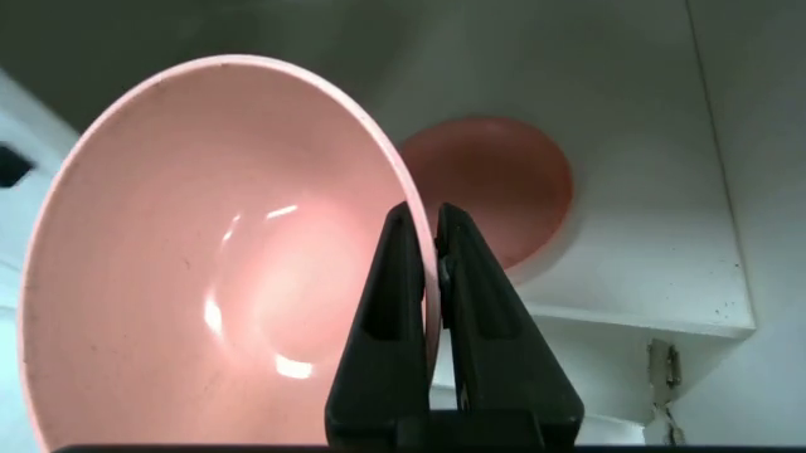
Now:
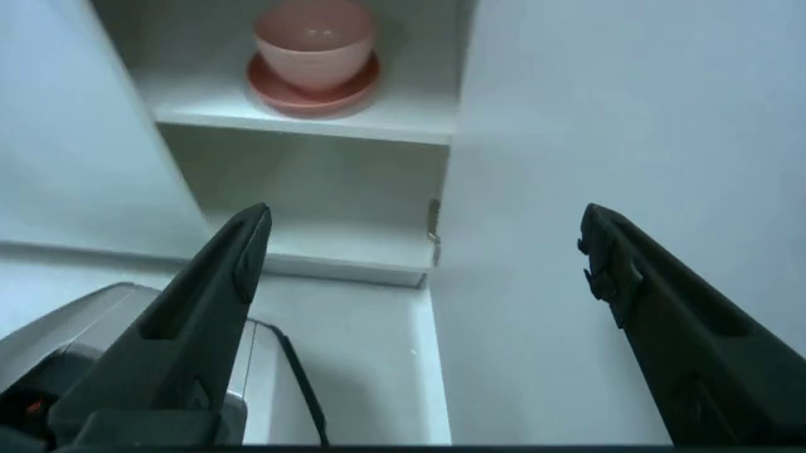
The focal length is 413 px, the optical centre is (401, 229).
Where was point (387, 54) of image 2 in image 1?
[590, 148]
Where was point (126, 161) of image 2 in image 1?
hidden
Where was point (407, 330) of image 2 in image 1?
out of view
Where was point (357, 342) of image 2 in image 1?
out of view
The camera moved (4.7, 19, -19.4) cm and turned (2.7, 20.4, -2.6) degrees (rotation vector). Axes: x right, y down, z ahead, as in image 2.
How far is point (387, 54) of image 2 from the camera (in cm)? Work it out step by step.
Match in image 1: (590, 148)
Lens distortion: small
Corrected for the turn = (590, 148) rotated by (-2.7, -20.4, 2.6) degrees = (433, 179)
Parallax in y = 179 - 54 = 125 px
Pixels from centre = 179 - 229 = -50 px
Depth = (focal length * move down - pixels from centre * move ahead) / parallax = (413 * 19 - (-50) * (-19.4)) / 125 = (7847 - 970) / 125 = 6877 / 125 = 55.0 cm
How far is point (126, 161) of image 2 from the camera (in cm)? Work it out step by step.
Match in image 1: hidden, so can't triangulate
Depth by eye ~ 51.8 cm
